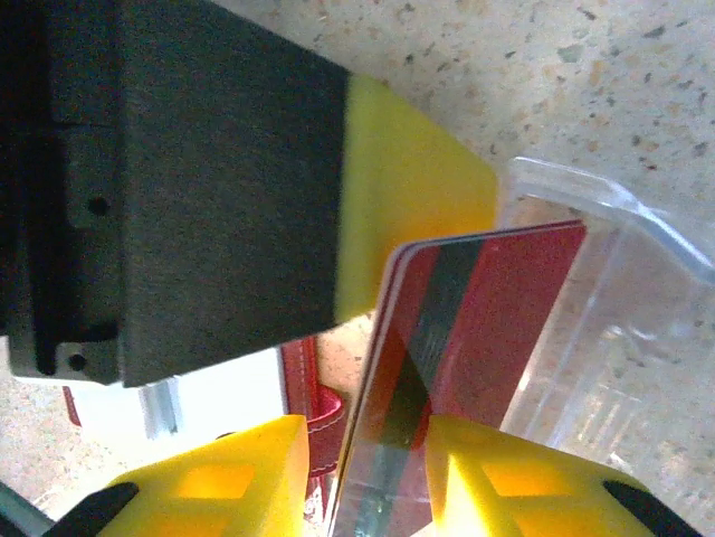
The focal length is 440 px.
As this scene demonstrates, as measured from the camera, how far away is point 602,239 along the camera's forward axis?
0.322 ft

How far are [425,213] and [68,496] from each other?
1.146 feet

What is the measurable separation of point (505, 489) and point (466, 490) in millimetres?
14

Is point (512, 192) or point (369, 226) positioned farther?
point (512, 192)

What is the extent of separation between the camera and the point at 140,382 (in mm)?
66

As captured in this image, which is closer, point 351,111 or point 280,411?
point 351,111

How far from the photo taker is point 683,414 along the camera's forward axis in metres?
0.102

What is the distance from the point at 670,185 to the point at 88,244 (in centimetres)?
11.2

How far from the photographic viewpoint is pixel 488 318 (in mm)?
83

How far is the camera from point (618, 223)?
96mm

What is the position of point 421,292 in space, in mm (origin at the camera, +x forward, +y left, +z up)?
(67, -10, -3)

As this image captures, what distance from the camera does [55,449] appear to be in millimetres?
280

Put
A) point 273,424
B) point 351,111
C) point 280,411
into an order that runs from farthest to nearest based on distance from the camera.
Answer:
1. point 280,411
2. point 273,424
3. point 351,111

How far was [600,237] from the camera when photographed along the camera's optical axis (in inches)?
3.87

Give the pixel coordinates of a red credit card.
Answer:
[480,303]

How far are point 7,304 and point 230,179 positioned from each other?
0.044 m

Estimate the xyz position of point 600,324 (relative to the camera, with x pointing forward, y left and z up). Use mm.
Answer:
(104, -58, -12)

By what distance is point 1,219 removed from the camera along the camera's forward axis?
2.61 inches
